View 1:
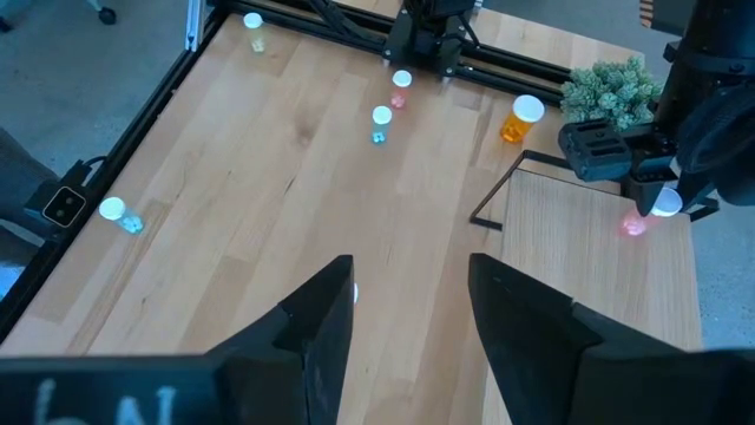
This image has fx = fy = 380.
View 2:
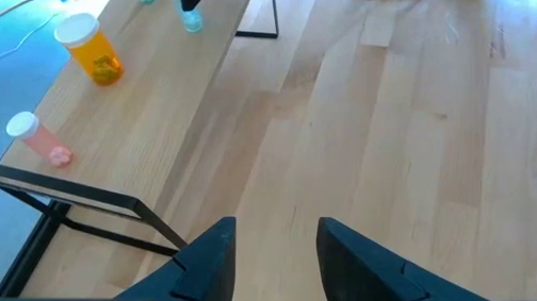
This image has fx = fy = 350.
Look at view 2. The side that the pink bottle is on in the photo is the left.
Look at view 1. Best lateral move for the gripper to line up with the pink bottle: right.
